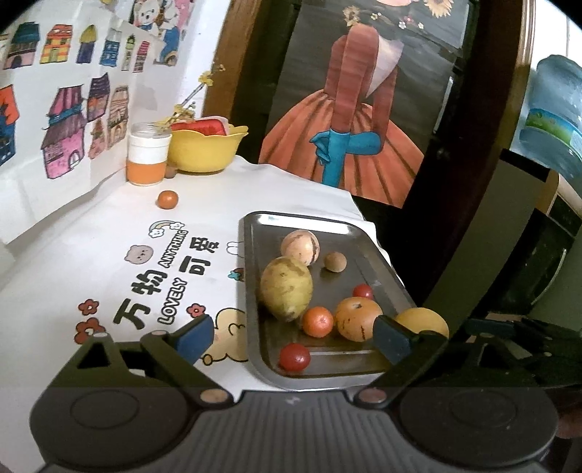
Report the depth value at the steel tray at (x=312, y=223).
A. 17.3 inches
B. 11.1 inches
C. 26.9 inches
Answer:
A
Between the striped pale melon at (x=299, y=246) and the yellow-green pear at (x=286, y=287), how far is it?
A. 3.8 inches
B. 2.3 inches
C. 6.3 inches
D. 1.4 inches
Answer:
A
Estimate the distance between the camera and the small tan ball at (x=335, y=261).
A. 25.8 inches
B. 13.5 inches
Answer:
B
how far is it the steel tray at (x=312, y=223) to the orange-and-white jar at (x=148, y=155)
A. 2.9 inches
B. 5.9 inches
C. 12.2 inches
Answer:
C
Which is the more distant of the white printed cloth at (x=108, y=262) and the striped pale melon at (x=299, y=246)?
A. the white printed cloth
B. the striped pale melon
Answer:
B
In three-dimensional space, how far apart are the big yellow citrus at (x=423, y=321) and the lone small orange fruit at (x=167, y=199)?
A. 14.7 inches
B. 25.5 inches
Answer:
A
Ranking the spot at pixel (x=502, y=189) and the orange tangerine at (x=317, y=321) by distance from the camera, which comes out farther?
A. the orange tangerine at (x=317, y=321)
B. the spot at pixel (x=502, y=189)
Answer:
B
